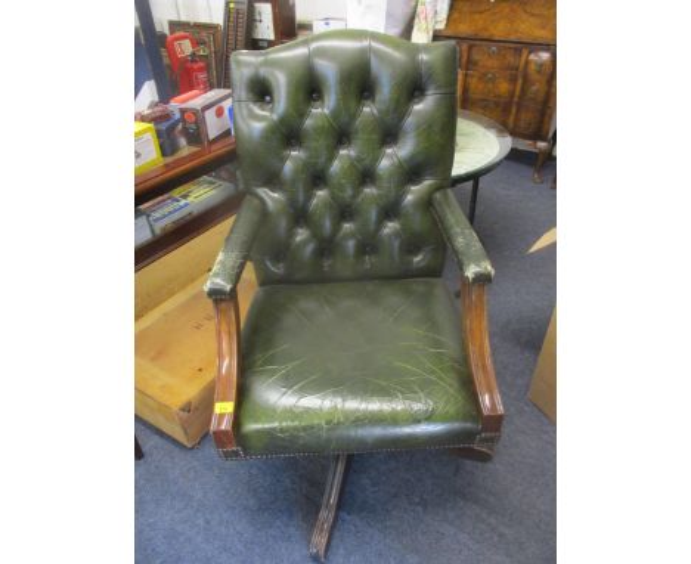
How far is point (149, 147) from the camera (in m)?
1.225
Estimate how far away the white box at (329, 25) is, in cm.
204.3
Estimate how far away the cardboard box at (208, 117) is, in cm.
135.9
